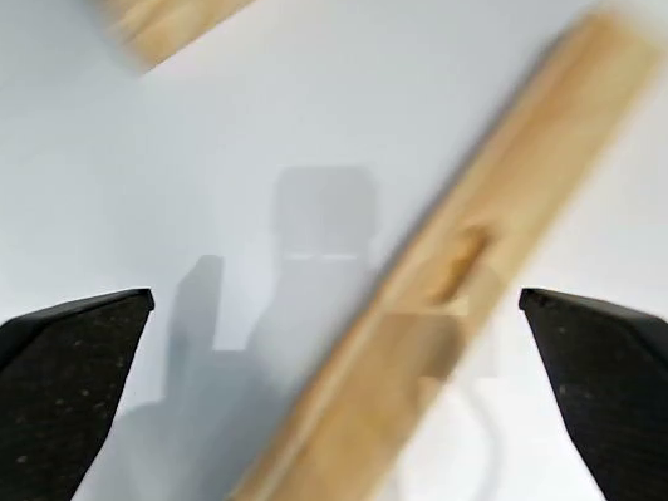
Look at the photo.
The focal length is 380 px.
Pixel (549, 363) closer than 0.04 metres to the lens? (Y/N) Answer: N.
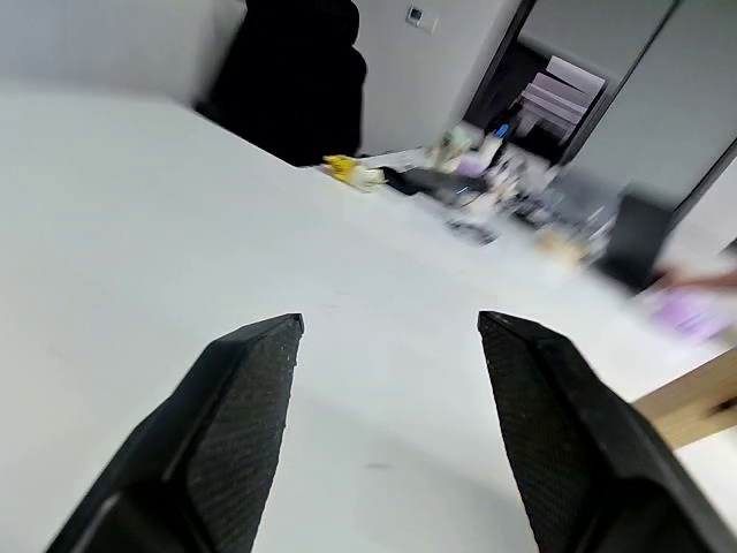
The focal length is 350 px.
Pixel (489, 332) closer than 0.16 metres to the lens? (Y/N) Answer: Y.
